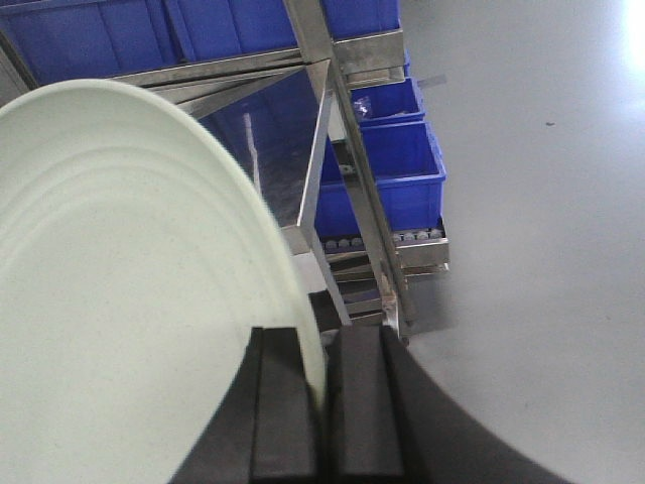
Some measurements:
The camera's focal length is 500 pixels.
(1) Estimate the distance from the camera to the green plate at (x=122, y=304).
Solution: 16.3cm
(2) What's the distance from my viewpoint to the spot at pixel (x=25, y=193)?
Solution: 17.5cm
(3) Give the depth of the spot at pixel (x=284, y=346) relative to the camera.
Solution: 10.3cm
